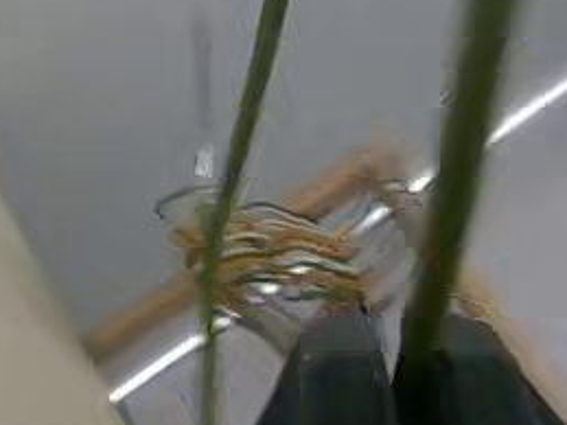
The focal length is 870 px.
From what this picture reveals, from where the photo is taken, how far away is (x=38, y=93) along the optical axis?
2.879ft

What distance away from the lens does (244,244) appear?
683 millimetres

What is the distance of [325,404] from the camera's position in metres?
0.071

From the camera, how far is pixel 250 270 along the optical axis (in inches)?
26.82

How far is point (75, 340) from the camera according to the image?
754 millimetres

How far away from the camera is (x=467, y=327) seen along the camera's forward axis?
83mm

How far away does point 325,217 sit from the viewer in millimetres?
804

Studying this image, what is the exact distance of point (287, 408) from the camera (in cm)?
7.3

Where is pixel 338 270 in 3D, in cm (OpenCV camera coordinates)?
(4.9, 5.3, 77.5)

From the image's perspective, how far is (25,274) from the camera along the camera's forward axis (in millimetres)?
744
